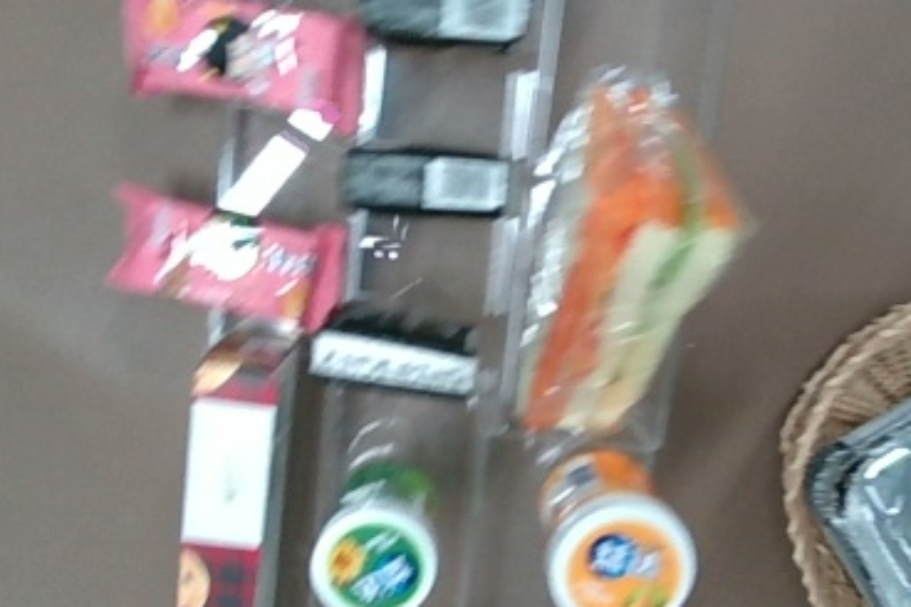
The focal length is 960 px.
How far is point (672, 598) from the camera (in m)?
0.367
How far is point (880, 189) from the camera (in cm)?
56.4
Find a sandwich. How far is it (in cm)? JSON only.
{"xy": [622, 268], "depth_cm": 33.4}
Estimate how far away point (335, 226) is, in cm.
55.9
